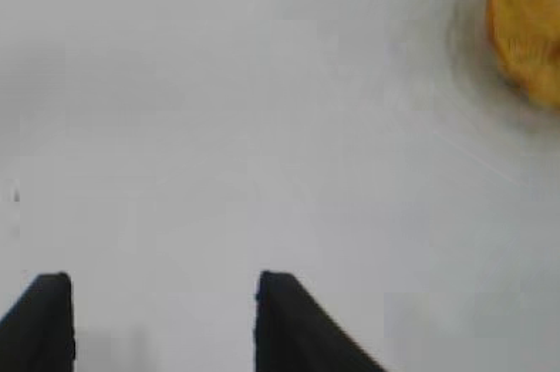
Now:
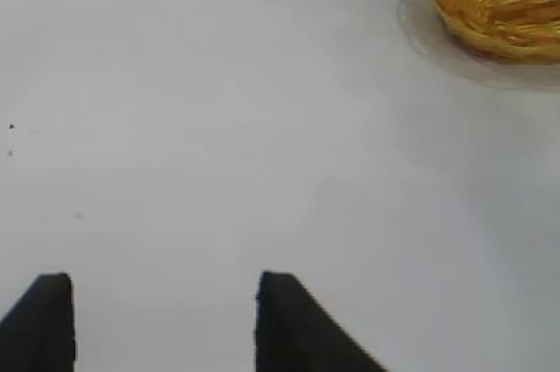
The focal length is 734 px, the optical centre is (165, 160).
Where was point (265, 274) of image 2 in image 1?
on the gripper
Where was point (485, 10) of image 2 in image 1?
[548, 49]
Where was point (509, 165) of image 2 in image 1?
[553, 248]
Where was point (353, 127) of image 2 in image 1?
[389, 199]
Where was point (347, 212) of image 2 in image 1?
[379, 309]
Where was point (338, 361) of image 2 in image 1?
on the gripper
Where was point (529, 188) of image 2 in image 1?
out of view
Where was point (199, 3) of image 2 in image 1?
[221, 30]
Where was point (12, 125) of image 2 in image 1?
[21, 204]
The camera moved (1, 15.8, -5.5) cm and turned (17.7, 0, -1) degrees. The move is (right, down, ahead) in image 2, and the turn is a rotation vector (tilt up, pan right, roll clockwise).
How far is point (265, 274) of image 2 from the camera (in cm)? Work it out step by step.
Same point in image 1: it moves with the camera, so can't triangulate
Estimated depth ≈ 35.2 cm
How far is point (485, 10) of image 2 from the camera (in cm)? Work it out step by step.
Same point in image 1: (548, 49)
Lens distortion: small
Corrected for the turn = (548, 49) rotated by (-17.7, 0, 1) degrees = (549, 284)
Shift in y = 284 - 10 = 274 px
Pixels from centre = 284 - 160 = 124 px
Depth = (focal length · move down - pixels from centre · move ahead) / shift = (734 · 15.8 - 124 · (-5.5)) / 274 = (11597.2 - (-682)) / 274 = 12279.2 / 274 = 44.8 cm
